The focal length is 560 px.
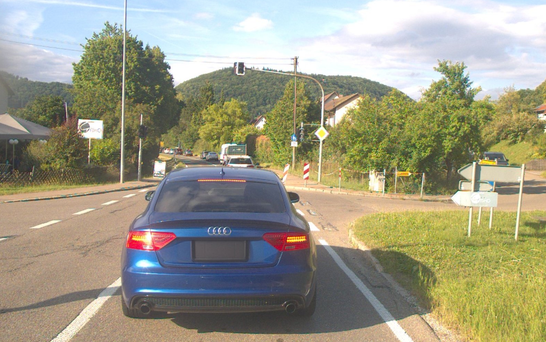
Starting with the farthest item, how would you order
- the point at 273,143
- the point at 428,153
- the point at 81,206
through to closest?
1. the point at 273,143
2. the point at 428,153
3. the point at 81,206

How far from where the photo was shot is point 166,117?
72276 millimetres

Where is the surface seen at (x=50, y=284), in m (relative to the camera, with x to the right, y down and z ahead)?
(-2.67, 1.29, 6.72)

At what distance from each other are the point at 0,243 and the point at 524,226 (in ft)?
40.6

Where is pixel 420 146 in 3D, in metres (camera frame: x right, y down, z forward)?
(7.10, -1.13, 26.75)

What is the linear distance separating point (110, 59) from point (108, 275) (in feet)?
215

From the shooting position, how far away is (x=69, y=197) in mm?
21288

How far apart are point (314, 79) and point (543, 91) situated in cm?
4491

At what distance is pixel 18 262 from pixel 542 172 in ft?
153

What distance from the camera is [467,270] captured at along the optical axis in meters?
7.55

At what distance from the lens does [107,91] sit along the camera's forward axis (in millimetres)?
67624

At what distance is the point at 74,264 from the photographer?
26.4 feet

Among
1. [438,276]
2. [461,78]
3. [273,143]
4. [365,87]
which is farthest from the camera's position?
[273,143]

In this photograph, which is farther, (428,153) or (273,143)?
(273,143)

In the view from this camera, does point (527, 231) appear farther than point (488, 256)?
Yes

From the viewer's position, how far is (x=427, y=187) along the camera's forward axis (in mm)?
27737

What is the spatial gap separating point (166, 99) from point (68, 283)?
65.6 m

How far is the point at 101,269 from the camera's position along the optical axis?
24.9 feet

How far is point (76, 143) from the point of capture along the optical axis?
28.4 metres

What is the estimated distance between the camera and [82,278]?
23.1ft

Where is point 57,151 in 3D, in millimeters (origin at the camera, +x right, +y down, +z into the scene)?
(-11071, -934, 28540)

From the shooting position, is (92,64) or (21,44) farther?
(92,64)

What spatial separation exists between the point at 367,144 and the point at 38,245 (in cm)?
2043
